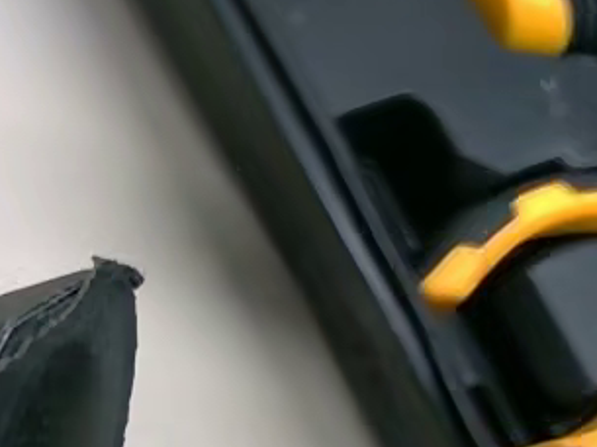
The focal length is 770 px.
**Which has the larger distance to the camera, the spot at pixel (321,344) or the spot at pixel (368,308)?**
The spot at pixel (321,344)

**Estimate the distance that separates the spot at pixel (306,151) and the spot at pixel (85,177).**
3.9cm

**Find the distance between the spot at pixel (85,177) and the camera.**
13.1cm

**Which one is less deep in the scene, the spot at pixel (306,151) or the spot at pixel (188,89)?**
The spot at pixel (306,151)

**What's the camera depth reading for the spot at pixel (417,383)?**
11.1cm

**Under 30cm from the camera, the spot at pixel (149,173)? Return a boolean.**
True

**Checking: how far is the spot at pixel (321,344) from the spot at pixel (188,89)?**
5.3cm

